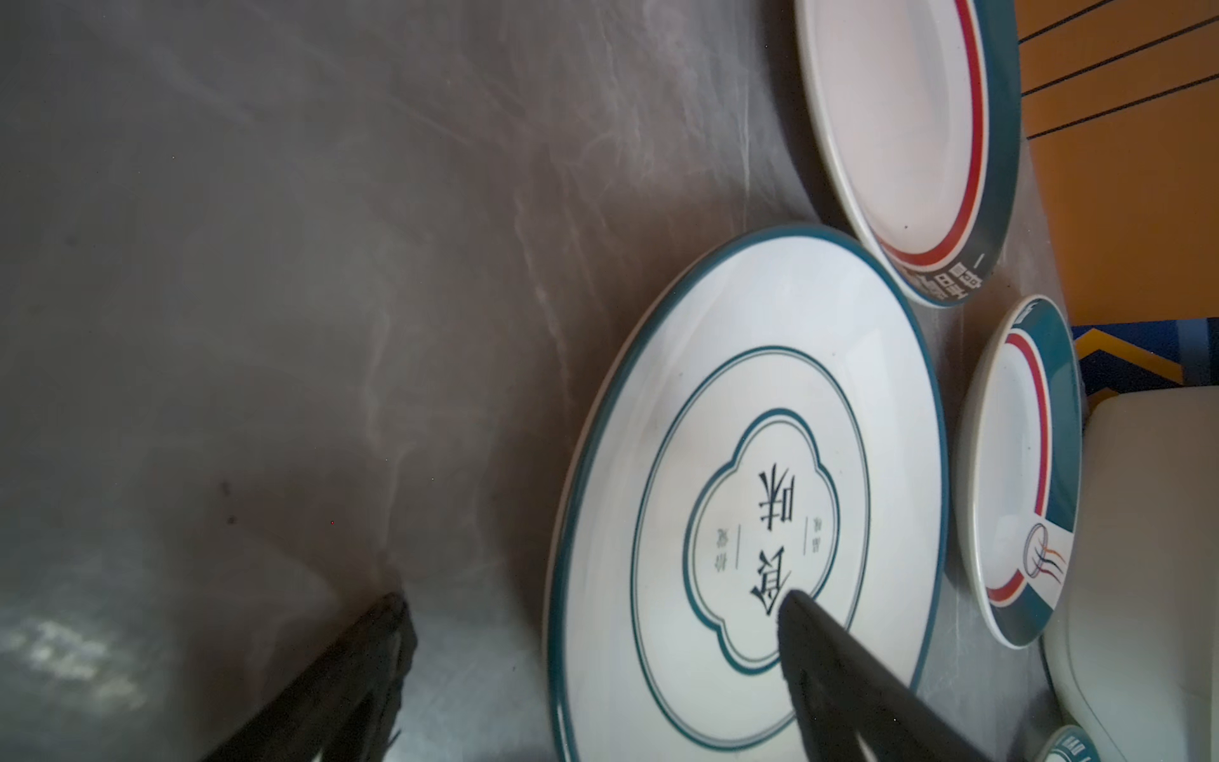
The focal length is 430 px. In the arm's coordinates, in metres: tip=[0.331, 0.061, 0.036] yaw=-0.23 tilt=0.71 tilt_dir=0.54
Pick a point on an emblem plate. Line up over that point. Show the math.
Emblem plate: pixel (760, 309)
Where the gripper would land: (575, 607)
Error right in the picture ≈ 0.078 m
Error up in the picture ≈ 0.071 m
Picture right, in the arm's axes = (cos(yaw), sin(yaw)) = (cos(-0.23), sin(-0.23)) = (0.974, -0.228)
Picture up, in the arm's axes = (-sin(yaw), cos(yaw)) = (0.228, 0.974)
Move = error right × picture right + error up × picture up = 0.078 × (0.974, -0.228) + 0.071 × (0.228, 0.974) = (0.092, 0.051) m
Goal = tip + move = (0.331, 0.061) + (0.092, 0.051) = (0.423, 0.112) m
Distance to move = √(0.092² + 0.051²) = 0.105 m
Lined up already (within 0.02 m)? 0.105 ≥ 0.02, so no
